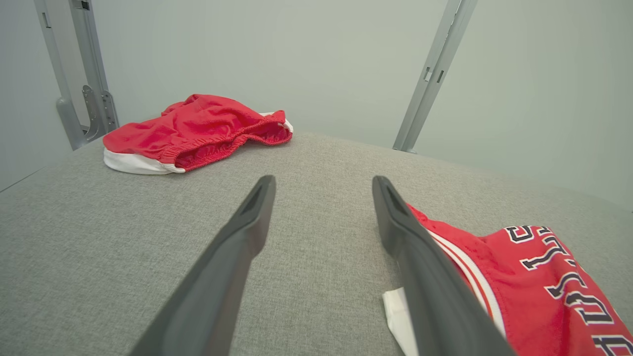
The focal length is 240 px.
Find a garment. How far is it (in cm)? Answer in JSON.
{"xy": [209, 127], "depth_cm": 35.5}
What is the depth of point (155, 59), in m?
0.657
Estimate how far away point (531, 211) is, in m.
0.355
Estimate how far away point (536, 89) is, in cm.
61.4
